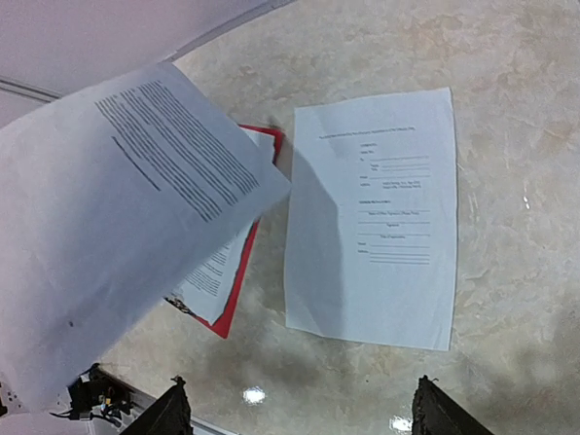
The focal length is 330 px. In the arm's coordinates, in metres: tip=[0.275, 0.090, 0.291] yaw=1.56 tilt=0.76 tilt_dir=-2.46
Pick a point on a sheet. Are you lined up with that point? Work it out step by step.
Sheet: at (370, 253)
Where the gripper would land, going straight down: (435, 307)
Error right in the image ≈ -0.074 m
Error up in the image ≈ 0.062 m
Image right, in the arm's axes = (cos(yaw), sin(yaw)) = (cos(1.56), sin(1.56)) = (0.011, 1.000)
Image up, in the arm's axes = (-sin(yaw), cos(yaw)) = (-1.000, 0.011)
Move = error right · image right + error up · image up = -0.074 · (0.011, 1.000) + 0.062 · (-1.000, 0.011) = (-0.063, -0.073) m
Goal = tip + move = (0.275, 0.090) + (-0.063, -0.073) = (0.212, 0.017) m
Length of the move = √((-0.063)² + (-0.073)²) = 0.096 m
Lined up (within 0.02 m)? 0.096 ≥ 0.02, so no
